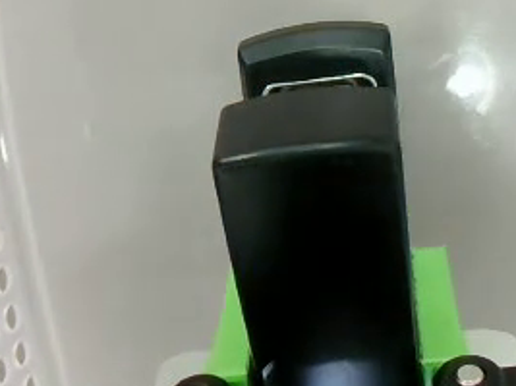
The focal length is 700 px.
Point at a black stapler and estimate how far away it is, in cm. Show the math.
Location: (315, 286)
Edges: (238, 292), (411, 275)
Span in pixels = sqrt((411 - 238)^2 + (292 - 275)^2) = 174 px
Actual span: about 2.6 cm
Depth = focal length * actual span / span in pixels = 700 * 2.6 / 174 = 10.5 cm
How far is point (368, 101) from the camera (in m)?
0.10
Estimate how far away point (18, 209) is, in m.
0.20
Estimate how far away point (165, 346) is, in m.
0.20
